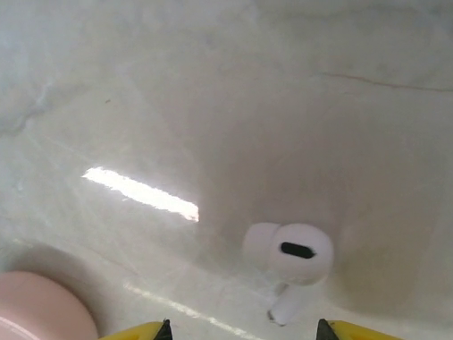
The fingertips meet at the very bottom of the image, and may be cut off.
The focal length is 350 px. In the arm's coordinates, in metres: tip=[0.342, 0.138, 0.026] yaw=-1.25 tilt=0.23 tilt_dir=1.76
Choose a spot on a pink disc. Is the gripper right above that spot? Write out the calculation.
Pink disc: at (23, 327)
Where the gripper would land: (255, 300)
Error right in the image ≈ -0.075 m
Error up in the image ≈ -0.012 m
Image right, in the arm's axes = (cos(yaw), sin(yaw)) = (cos(-1.25), sin(-1.25)) = (0.315, -0.949)
Image up, in the arm's axes = (-sin(yaw), cos(yaw)) = (0.949, 0.315)
Move = error right * image right + error up * image up = -0.075 * (0.315, -0.949) + (-0.012) * (0.949, 0.315) = (-0.035, 0.067) m
Goal = tip + move = (0.342, 0.138) + (-0.035, 0.067) = (0.307, 0.205) m
Distance to move = sqrt((-0.035)^2 + 0.067^2) = 0.076 m
Lined up (within 0.02 m)? 0.076 >= 0.02, so no
